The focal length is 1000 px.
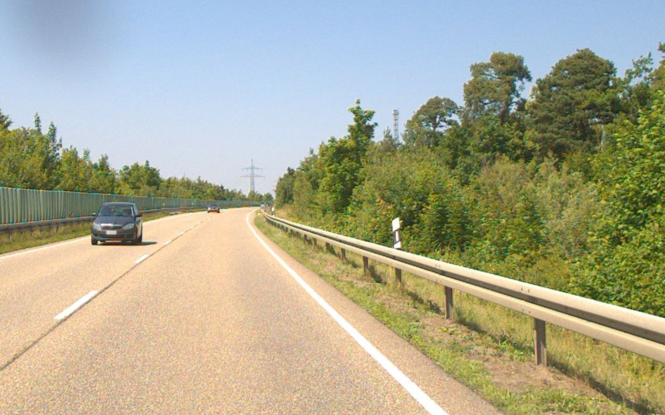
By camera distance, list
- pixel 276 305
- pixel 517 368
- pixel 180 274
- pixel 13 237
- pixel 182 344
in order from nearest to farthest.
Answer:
1. pixel 517 368
2. pixel 182 344
3. pixel 276 305
4. pixel 180 274
5. pixel 13 237

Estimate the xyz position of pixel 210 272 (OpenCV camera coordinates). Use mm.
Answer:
(-2648, 1365, 21667)

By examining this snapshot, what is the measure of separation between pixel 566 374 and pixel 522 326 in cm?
510

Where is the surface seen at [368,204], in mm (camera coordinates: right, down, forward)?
(1415, -141, 40010)

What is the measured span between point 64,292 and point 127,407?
9573mm

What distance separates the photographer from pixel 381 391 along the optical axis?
8.42 meters

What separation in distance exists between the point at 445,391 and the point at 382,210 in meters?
29.9

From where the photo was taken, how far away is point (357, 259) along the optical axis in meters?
26.1

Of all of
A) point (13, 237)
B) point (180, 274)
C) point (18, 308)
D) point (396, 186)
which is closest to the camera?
point (18, 308)

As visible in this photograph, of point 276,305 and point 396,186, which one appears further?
point 396,186

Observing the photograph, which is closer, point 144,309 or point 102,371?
point 102,371

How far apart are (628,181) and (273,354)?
8.22 metres

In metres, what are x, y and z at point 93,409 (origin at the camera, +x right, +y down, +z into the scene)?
(-1.77, 1.43, 7.30)

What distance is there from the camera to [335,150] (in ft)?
174

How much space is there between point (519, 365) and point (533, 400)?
1.85 meters

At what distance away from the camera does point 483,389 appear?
885cm

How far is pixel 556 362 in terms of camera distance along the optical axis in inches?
415

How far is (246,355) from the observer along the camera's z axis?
1008 centimetres

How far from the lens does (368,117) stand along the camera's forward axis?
2092 inches

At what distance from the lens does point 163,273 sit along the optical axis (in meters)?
21.3

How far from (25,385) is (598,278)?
10505 mm

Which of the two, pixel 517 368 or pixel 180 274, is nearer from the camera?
pixel 517 368

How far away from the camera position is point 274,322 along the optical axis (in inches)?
512
